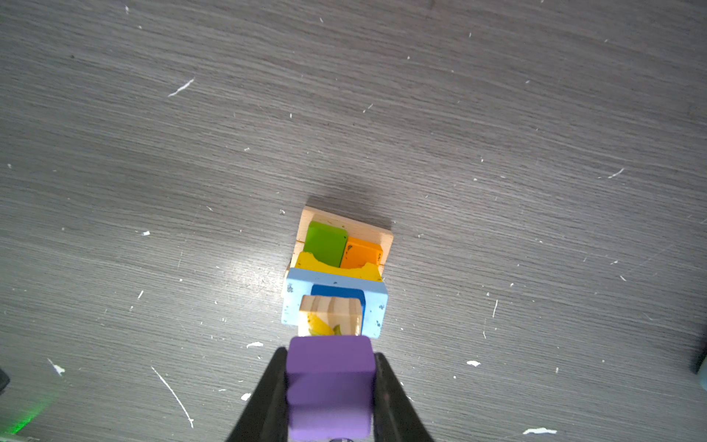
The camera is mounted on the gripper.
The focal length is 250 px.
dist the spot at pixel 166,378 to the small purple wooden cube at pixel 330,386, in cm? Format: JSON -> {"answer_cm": 26.6}
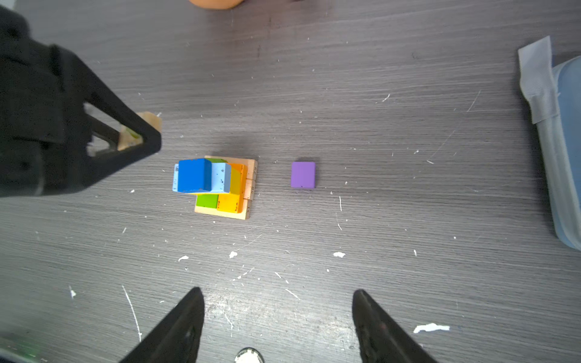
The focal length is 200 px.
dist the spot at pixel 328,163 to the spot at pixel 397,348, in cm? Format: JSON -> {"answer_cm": 21.4}
